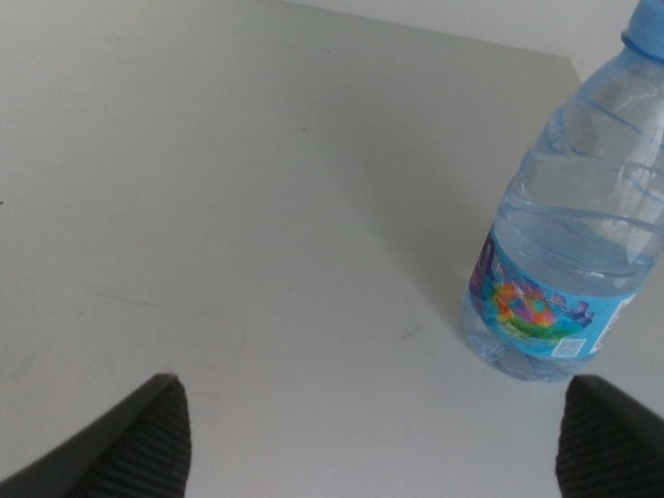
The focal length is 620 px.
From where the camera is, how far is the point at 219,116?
1.353ft

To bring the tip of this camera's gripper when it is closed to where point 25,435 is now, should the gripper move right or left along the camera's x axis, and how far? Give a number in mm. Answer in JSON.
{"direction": "left", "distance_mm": 121}

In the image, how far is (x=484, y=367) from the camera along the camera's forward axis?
292 millimetres

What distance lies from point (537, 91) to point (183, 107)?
0.976 ft

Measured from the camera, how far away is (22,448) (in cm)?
22.8

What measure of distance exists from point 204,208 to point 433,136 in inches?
7.21

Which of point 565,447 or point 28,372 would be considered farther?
point 28,372

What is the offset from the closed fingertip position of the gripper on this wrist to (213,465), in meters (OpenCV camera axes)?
(-0.053, 0.049, 0.116)

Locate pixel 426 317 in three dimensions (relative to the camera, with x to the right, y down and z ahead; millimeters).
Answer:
(47, 34, 310)

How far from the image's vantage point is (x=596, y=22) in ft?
1.896

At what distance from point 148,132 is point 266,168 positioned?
7.6cm

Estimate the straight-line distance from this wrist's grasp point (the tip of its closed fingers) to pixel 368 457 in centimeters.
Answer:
13.9

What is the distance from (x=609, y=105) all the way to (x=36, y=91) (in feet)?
1.101

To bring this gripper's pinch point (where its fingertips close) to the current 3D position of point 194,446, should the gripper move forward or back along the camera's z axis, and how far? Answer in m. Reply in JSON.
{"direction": "forward", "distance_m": 0.121}

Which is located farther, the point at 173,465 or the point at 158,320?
the point at 158,320

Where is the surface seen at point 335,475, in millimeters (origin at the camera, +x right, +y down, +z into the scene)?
(1, 86, 240)

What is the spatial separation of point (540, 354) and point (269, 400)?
11.7cm

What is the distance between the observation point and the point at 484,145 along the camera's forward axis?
0.445 meters

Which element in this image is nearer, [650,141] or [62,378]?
[650,141]

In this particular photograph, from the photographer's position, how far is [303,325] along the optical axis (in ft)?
0.960

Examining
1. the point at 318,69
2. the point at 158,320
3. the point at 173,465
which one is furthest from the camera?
the point at 318,69

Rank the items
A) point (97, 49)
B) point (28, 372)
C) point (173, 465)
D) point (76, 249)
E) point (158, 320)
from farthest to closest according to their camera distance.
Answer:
point (97, 49) > point (76, 249) > point (158, 320) > point (28, 372) > point (173, 465)

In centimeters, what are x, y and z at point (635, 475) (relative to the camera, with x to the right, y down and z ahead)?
(4.4, 3.2, 8.9)

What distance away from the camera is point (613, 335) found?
0.322 m

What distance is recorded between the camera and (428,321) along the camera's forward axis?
1.010 ft

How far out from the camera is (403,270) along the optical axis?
0.333 m

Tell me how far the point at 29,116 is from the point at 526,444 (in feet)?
1.070
